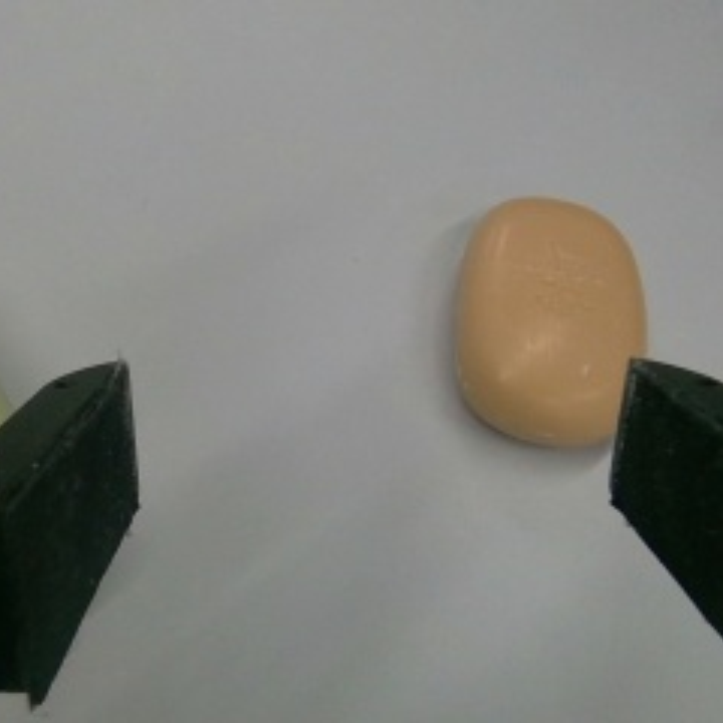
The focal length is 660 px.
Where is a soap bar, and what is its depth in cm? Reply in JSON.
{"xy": [549, 338], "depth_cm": 18.8}
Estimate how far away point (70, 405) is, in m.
0.083
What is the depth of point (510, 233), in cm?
21.1
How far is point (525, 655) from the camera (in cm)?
16.3
